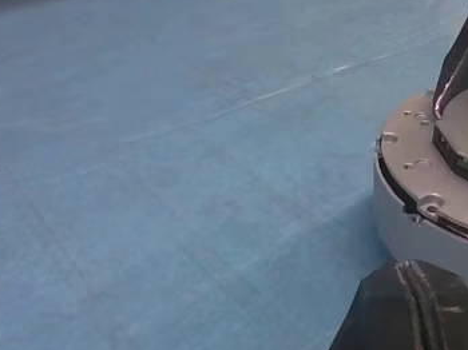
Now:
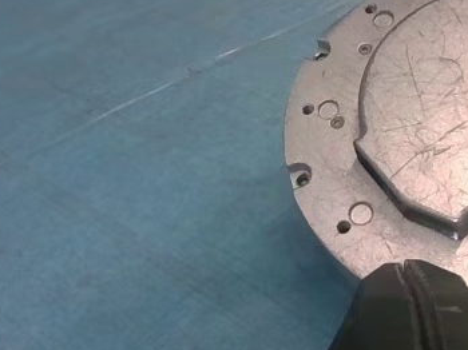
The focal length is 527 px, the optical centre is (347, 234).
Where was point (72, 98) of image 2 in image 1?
[228, 88]
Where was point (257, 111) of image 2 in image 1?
[358, 110]
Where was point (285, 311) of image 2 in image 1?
[354, 236]
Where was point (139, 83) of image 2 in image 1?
[276, 82]
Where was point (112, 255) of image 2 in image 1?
[246, 190]
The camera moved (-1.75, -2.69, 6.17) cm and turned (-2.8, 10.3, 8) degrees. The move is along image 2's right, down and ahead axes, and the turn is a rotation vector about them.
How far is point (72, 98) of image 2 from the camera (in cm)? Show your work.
In image 1: (228, 88)
Lens distortion: too large to triangulate
Depth ~ 21.1 cm
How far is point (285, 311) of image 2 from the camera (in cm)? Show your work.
In image 1: (354, 236)
Lens distortion: small
Without the rotation = (354, 236) rotated by (2.8, -10.3, -8) degrees = (257, 216)
Parallax in y = 216 - 311 = -95 px
Pixels from centre = 216 - 234 = -18 px
Depth = (focal length * move down - pixels from centre * move ahead) / parallax = (527 * (-2.69) - (-18) * 6.17) / (-95) = (-1417.63 - (-111.06)) / (-95) = -1306.57 / (-95) = 13.8 cm
